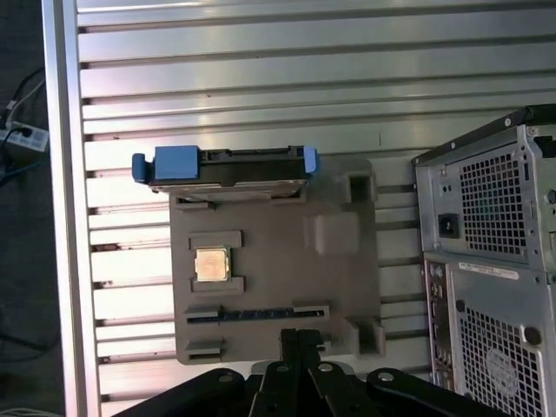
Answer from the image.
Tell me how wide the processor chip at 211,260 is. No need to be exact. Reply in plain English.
A grasp on the processor chip at 211,260 requires a jaw opening of about 0.03 m.
